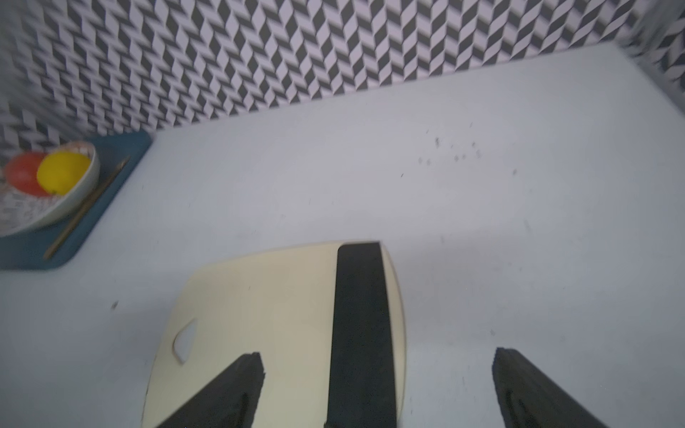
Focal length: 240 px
Which of these is closer to the viewer: the blade located at (x=361, y=314) or the spot at (x=390, y=104)?
blade located at (x=361, y=314)
What's the depth of the spot at (x=250, y=181) in this frame? I need it in cm. Just the number.
39.4
Depth estimate for the spot at (x=583, y=279), please. I need it in cm. Just the number.
23.8
Can you tell how far the spot at (x=594, y=173) is from the camera? I need it in cm. Just the number.
29.3
Of the spot at (x=539, y=393) and the spot at (x=570, y=39), is the latter farther from the camera? Reply YES or NO.
YES
From this vantage point, how far off is the spot at (x=436, y=166)? I need it in cm. Just the number.
34.1
The spot at (x=390, y=104) from the blade located at (x=361, y=314), distance? I need it in cm. Just the number.
34.0
